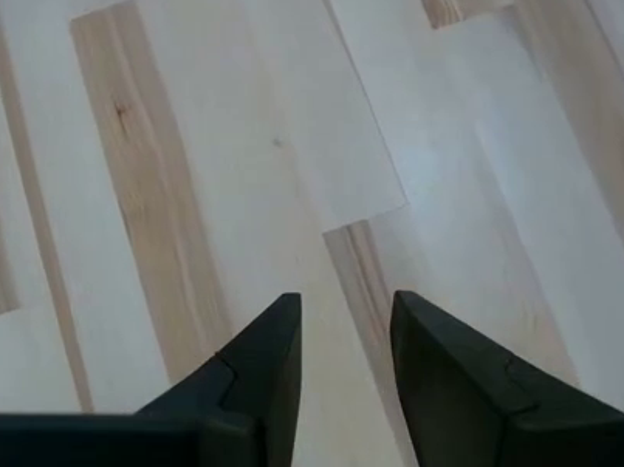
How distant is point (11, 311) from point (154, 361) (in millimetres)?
74

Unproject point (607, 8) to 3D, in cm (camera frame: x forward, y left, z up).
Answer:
(25.1, -14.8, 11.3)

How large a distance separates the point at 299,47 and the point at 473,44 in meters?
0.09

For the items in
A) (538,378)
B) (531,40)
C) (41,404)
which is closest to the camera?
(538,378)

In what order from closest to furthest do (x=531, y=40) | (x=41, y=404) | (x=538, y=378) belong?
(x=538, y=378), (x=41, y=404), (x=531, y=40)

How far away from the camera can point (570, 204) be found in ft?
0.78

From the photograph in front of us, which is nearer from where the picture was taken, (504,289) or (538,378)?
(538,378)

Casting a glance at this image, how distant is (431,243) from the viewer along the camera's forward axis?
0.23m

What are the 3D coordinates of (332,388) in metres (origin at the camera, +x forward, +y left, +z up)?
(0.226, -0.009, -0.070)

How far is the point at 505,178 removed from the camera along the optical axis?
0.784 feet

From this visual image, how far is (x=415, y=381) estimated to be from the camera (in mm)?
87

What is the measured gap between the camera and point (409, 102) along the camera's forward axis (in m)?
0.25

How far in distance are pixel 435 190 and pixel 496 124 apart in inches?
1.76

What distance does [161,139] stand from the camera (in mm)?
246

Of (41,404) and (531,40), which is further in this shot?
(531,40)

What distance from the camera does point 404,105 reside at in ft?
0.81

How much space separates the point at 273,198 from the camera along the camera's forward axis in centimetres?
24.0

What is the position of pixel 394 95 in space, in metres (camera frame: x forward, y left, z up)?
(0.247, -0.040, 0.068)

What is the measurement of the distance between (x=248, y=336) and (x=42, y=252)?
0.20 meters

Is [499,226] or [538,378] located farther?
[499,226]

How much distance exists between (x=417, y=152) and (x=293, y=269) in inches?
3.23

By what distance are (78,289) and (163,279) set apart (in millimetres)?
42

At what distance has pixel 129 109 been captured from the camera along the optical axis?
0.25 metres
